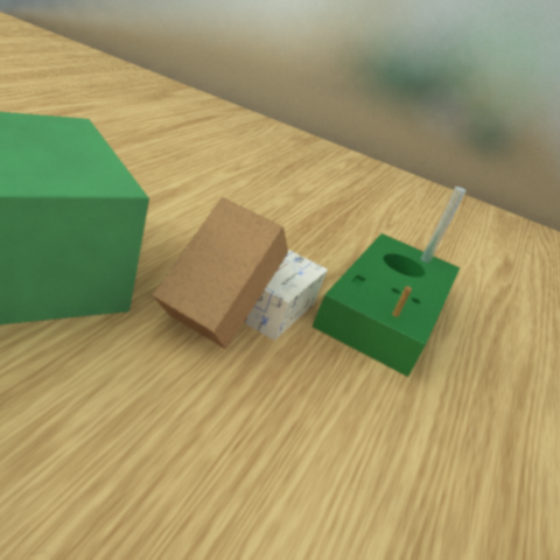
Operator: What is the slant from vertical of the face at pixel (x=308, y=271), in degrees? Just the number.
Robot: 90
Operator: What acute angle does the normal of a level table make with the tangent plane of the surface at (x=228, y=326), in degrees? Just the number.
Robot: 0
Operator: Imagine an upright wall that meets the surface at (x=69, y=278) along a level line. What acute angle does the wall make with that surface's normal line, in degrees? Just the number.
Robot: 90
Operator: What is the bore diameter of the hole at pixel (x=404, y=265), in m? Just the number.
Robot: 0.034
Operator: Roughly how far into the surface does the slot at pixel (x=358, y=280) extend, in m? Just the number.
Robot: 0.003
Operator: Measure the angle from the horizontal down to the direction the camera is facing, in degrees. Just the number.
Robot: 29
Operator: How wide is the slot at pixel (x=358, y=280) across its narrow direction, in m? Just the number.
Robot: 0.007
